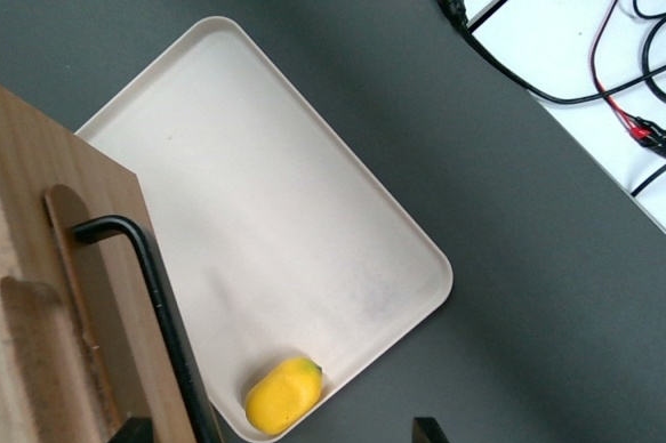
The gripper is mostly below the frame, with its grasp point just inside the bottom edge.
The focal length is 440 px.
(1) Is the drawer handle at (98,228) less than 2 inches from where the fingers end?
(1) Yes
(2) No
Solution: 2
